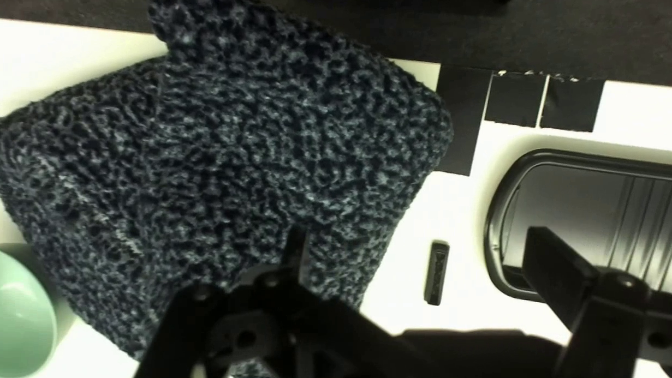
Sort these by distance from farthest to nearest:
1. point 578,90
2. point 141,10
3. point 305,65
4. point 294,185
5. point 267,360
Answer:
point 141,10 → point 578,90 → point 294,185 → point 305,65 → point 267,360

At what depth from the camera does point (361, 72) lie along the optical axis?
27.5cm

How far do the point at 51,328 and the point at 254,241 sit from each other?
34.3 centimetres

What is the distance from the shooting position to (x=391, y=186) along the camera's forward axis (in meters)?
0.30

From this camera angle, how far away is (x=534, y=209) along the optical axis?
0.38m

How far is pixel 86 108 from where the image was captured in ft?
1.29

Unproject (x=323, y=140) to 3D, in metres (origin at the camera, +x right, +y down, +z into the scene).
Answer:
(-0.009, -0.036, 0.293)

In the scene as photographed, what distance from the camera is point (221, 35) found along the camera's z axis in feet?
0.86

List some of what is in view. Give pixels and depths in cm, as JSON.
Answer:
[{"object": "black tray", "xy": [575, 200], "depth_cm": 37.6}, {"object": "small black bar", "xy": [436, 272], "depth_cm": 41.7}, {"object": "mint bowl", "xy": [16, 315], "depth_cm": 47.6}]

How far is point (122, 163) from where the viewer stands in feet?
1.07

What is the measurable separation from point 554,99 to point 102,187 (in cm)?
40.3

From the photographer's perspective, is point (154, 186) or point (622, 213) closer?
point (154, 186)

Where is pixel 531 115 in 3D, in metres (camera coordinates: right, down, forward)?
(0.185, -0.070, 0.378)

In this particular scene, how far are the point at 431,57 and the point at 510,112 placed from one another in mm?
795

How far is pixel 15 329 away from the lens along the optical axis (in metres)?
0.47

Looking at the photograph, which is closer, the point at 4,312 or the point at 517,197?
the point at 517,197

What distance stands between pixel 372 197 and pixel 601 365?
0.763 ft

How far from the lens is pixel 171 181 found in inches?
12.16
